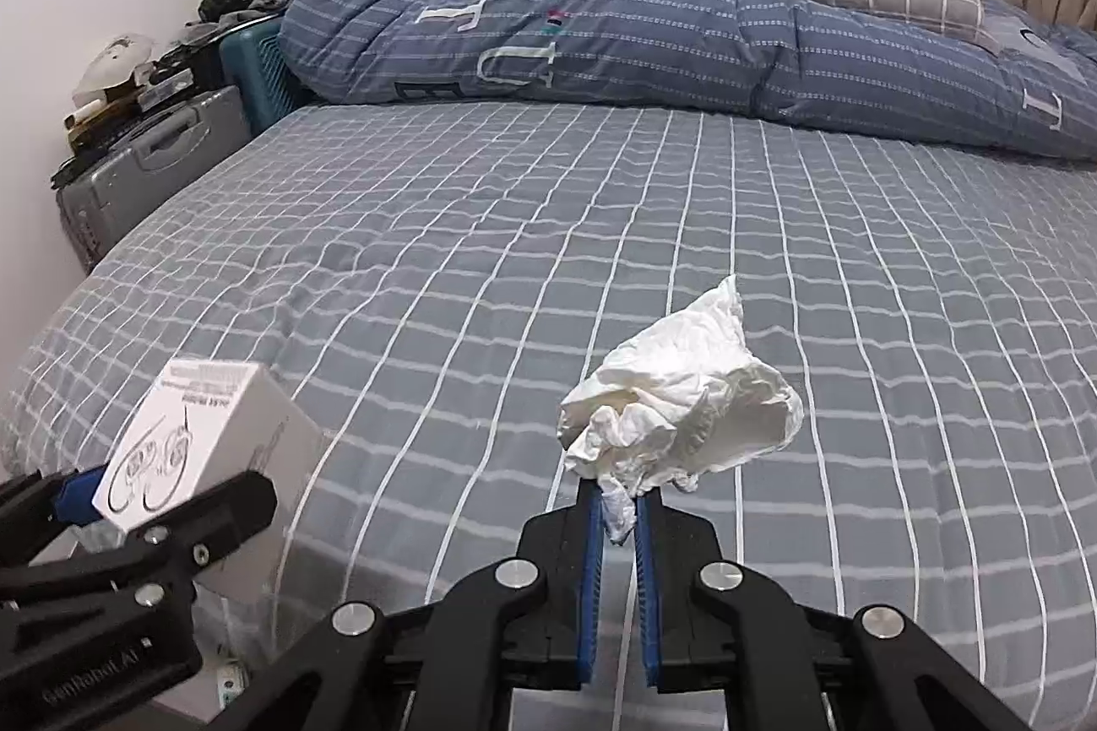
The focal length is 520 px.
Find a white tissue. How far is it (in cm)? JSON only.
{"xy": [677, 403], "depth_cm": 10.5}
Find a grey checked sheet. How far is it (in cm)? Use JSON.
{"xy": [1034, 453], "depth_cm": 27.6}
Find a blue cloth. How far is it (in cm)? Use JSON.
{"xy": [396, 19], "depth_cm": 82.4}
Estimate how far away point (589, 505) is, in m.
0.10
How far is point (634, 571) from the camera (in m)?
0.23
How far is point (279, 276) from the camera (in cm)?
42.8
